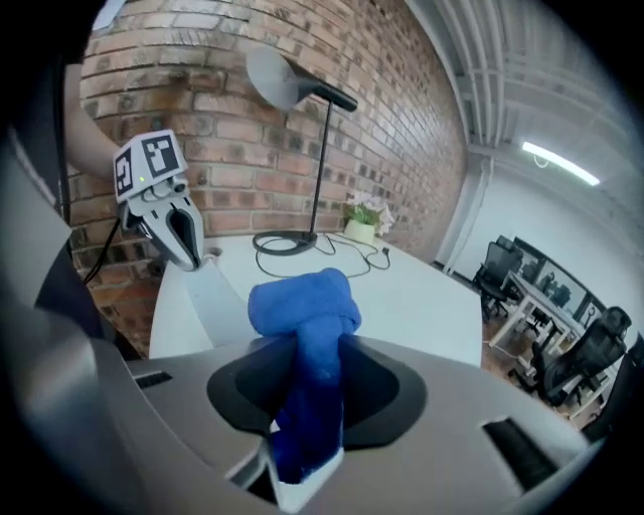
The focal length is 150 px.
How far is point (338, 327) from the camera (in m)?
0.101
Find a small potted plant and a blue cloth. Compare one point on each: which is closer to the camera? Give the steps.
Small potted plant: pixel (369, 217), depth ≈ 58.1 cm
Blue cloth: pixel (312, 306), depth ≈ 10.3 cm
Compare the depths: 10.3 < 58.1
Answer: blue cloth
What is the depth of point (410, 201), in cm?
101.1
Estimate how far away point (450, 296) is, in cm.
36.6
